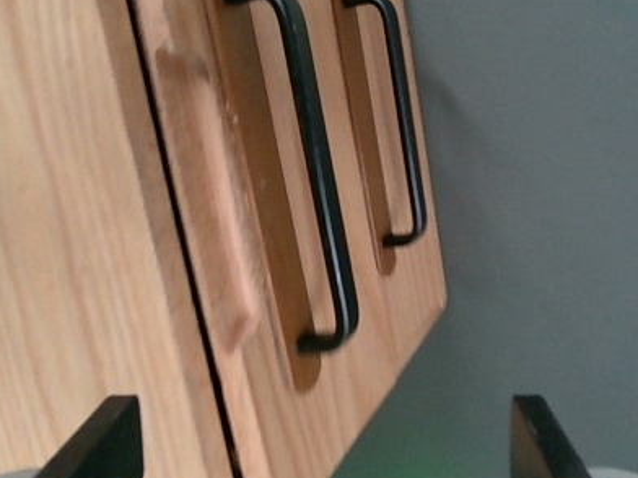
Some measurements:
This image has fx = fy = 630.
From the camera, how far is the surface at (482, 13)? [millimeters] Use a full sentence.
In camera coordinates, the surface at (482, 13) has a depth of 477 millimeters.
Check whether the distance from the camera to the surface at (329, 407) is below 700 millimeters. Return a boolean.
True
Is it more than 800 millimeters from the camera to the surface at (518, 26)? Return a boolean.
False
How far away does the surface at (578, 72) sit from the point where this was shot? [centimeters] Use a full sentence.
In this image, the depth of the surface at (578, 72) is roughly 45.9 centimeters.
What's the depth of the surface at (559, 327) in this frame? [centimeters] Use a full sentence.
In camera coordinates, the surface at (559, 327) has a depth of 53.2 centimeters.
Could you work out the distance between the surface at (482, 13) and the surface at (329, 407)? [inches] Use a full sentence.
Going straight from the surface at (482, 13) to the surface at (329, 407) covers 12.9 inches.
